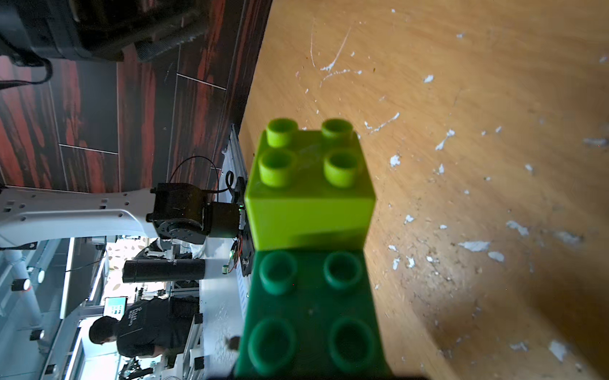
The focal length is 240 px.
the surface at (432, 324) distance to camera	13.7 cm
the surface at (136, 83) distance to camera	58.0 cm
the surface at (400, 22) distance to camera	18.7 cm
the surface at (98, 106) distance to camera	57.9 cm
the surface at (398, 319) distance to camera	15.7 cm
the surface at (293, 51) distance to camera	36.5 cm
